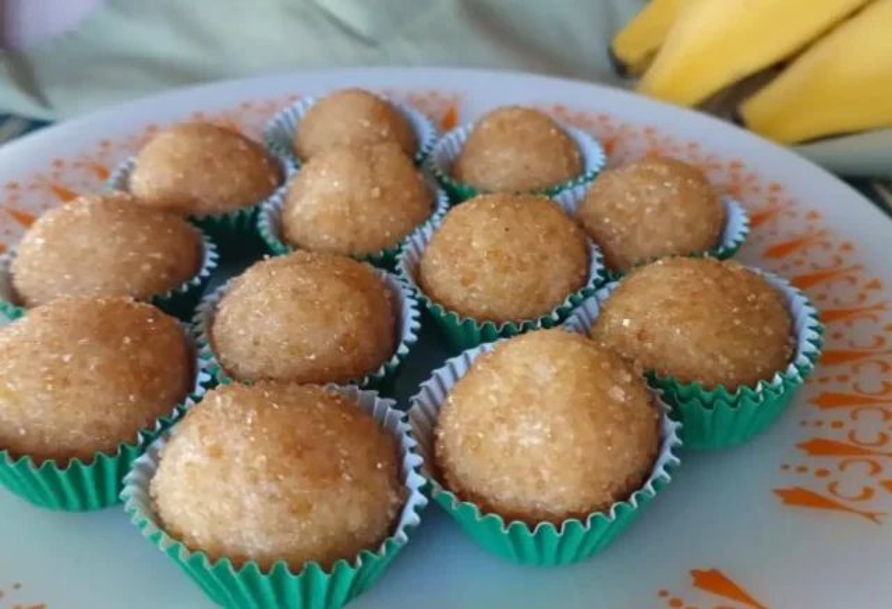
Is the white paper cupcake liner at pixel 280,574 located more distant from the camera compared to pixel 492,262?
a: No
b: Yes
a
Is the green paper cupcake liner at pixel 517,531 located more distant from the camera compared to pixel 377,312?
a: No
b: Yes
a
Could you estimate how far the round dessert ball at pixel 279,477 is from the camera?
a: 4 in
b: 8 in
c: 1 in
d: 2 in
b
